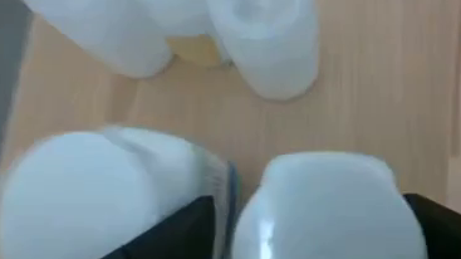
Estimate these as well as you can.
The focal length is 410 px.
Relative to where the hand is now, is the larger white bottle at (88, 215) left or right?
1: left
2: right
1
